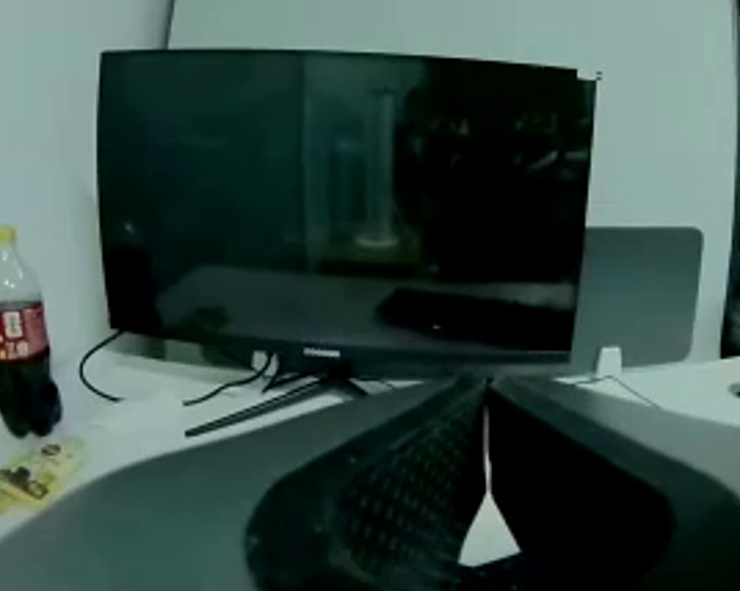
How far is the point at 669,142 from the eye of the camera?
0.682 m

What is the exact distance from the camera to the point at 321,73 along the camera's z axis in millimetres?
422

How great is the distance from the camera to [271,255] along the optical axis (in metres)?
0.510

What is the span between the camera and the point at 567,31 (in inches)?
25.42

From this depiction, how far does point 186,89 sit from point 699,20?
1.016 metres

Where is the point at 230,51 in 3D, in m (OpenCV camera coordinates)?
(-0.175, -0.267, 0.431)

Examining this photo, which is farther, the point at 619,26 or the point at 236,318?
the point at 619,26

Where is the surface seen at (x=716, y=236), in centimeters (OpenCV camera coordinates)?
(76.3, -8.8, 72.9)

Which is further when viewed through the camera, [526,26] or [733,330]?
[733,330]

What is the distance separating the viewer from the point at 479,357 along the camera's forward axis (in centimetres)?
51.8

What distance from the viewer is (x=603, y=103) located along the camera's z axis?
0.678 m

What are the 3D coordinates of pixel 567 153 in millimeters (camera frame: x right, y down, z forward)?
(217, -152, 409)

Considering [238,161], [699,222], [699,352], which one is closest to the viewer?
[238,161]

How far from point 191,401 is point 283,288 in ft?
0.784

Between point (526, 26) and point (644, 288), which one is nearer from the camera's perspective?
point (644, 288)

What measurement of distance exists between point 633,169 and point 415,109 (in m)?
0.570

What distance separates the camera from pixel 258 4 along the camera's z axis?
716mm

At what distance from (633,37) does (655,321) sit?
590 mm

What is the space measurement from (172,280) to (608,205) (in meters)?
0.770

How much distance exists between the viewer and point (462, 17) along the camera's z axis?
669mm

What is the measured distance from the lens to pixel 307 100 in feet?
1.431

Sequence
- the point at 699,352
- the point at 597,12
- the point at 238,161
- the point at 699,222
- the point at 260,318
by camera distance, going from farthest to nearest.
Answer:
the point at 699,352 > the point at 699,222 > the point at 597,12 > the point at 260,318 > the point at 238,161
